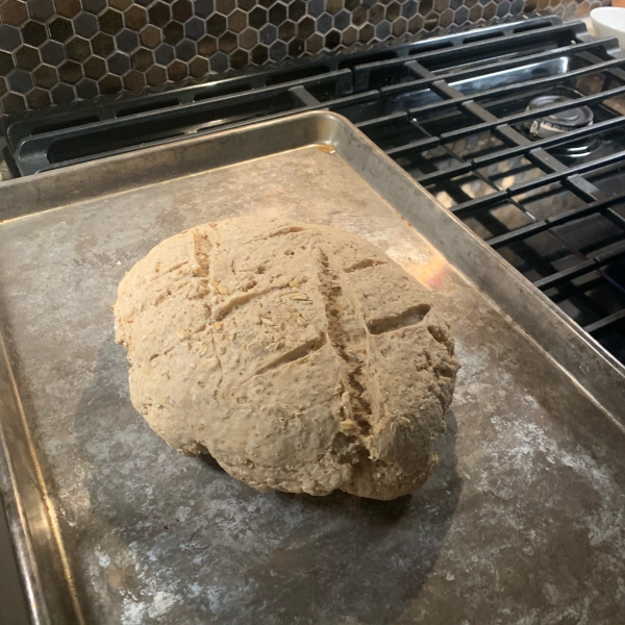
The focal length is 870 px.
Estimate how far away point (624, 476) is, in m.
0.601
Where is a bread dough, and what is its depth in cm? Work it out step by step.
Position in the image: (290, 357)
Endpoints: (121, 285), (443, 423)
Span in the image = √((443 − 121)² + (423 − 285)²) = 350 px
Real span ≈ 22.3 cm
Depth = focal length × real span / span in the image = 870 × 22.3 / 350 = 55.4 cm
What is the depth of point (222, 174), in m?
0.825
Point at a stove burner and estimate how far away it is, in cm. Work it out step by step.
Position in the image: (561, 125)
Endpoints: (530, 102), (595, 149)
Span in the image = √((595 − 530)² + (149 − 102)²) = 80 px
Real span ≈ 8.5 cm
Depth = focal length × real span / span in the image = 870 × 8.5 / 80 = 92.4 cm
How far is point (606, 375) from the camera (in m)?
0.632
